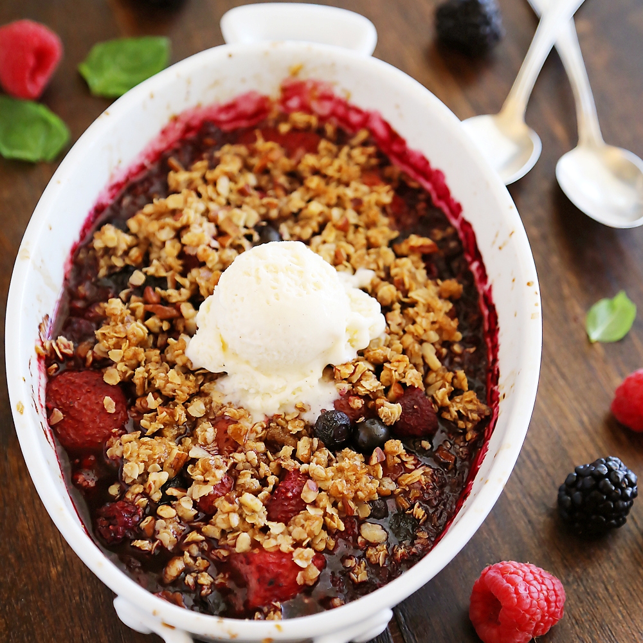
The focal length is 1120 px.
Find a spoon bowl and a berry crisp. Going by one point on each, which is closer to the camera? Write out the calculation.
Spoon bowl: at (505, 144), depth ≈ 41.5 cm
Berry crisp: at (211, 451), depth ≈ 32.9 cm
Depths: 32.9 < 41.5
Closer: berry crisp
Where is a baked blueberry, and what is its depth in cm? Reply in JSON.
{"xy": [333, 429], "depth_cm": 32.6}
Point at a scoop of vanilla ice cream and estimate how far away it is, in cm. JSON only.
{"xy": [282, 328], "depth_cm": 33.0}
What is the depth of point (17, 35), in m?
0.416
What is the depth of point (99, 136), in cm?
35.2
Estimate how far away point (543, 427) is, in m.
0.370
